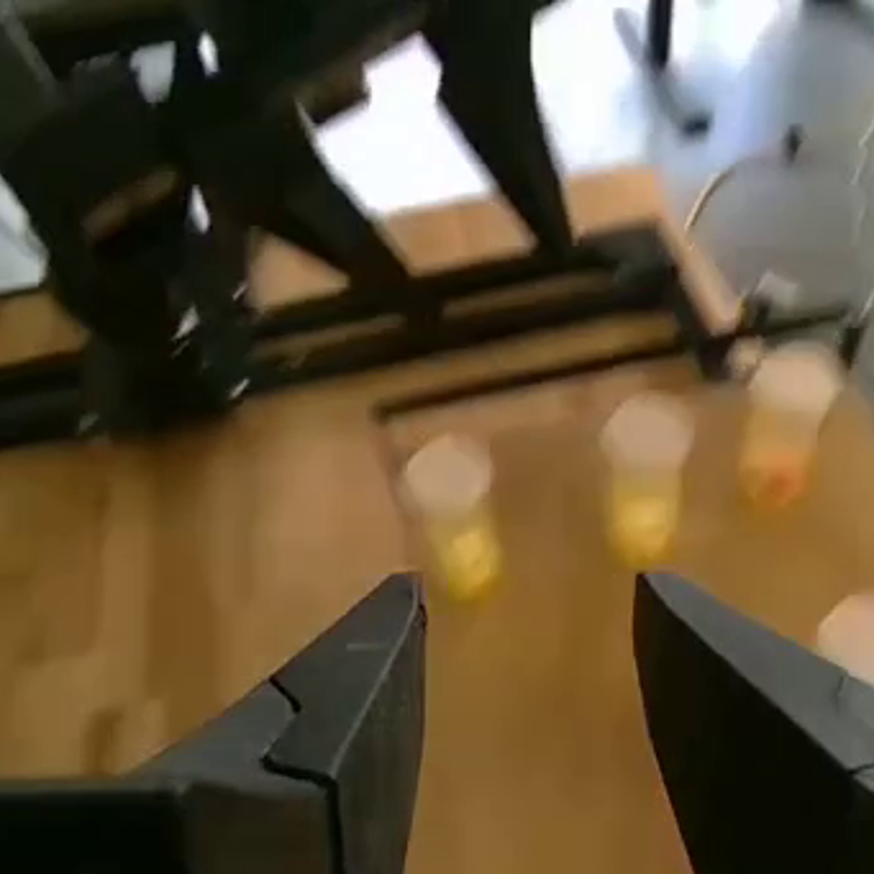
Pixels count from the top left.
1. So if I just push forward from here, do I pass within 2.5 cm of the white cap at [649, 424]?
No
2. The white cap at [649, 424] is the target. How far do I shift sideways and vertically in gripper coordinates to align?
Right 4.9 cm, down 2.9 cm
